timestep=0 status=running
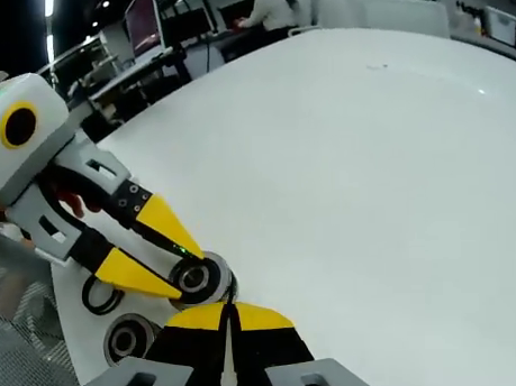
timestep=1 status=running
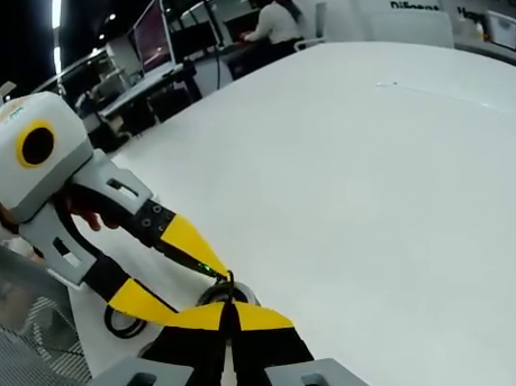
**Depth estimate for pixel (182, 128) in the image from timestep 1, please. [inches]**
Approximately 18.5 in.

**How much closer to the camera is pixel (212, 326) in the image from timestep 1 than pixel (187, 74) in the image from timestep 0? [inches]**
25.4 in.

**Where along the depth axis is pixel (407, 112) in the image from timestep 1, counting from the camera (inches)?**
Approximately 11.1 in.

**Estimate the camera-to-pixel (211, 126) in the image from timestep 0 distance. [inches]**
Approximately 12.6 in.

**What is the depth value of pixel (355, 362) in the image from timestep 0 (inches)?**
Approximately 3.5 in.

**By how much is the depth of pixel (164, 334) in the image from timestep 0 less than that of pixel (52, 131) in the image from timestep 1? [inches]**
0.9 in.

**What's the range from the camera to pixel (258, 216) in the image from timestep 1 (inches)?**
Approximately 8.5 in.

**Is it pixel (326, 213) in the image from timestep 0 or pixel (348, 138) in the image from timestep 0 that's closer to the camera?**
Pixel (326, 213) in the image from timestep 0.

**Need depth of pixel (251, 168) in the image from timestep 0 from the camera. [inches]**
Approximately 8.9 in.

